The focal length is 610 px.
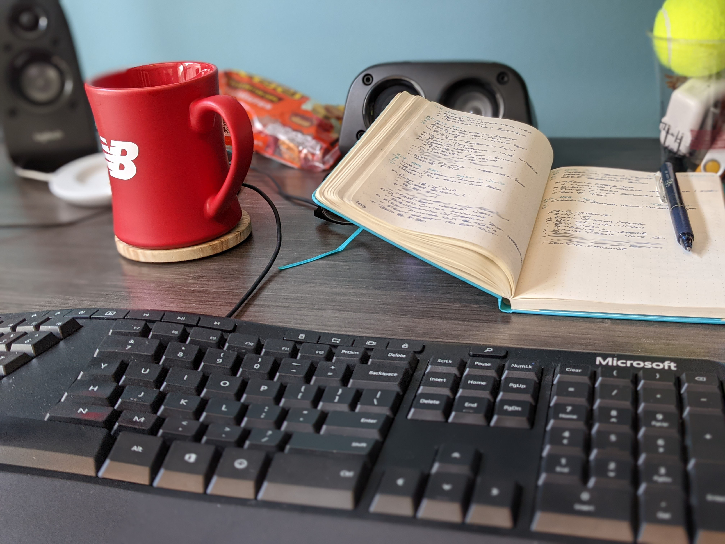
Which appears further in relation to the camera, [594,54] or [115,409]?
[594,54]

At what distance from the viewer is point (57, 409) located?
0.37 meters

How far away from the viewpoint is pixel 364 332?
0.45 m

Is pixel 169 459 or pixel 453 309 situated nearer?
pixel 169 459

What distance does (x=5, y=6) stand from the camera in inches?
32.1

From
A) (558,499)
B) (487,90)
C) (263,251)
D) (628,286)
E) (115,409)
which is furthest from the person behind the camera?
(487,90)

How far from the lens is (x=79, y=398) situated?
1.22ft

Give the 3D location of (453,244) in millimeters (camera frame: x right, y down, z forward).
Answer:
(68, -20, 458)

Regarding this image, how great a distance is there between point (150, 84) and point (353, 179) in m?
0.23

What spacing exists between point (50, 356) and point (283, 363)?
172 millimetres

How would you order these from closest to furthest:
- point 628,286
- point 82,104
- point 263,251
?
1. point 628,286
2. point 263,251
3. point 82,104

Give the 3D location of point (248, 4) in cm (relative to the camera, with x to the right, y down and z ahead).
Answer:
(-18, -41, 94)

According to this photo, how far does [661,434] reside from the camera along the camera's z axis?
0.30m

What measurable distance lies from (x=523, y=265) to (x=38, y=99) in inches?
29.4

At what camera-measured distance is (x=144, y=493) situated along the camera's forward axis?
318 mm

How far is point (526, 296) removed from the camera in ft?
1.49

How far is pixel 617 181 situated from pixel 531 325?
25cm

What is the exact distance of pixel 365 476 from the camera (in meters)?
0.30

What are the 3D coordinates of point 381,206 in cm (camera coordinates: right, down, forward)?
(2, -5, 49)

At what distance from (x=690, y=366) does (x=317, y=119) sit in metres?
0.56

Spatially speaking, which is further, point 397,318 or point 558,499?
point 397,318

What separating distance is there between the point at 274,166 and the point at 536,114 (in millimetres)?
392

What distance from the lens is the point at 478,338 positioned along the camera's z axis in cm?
44
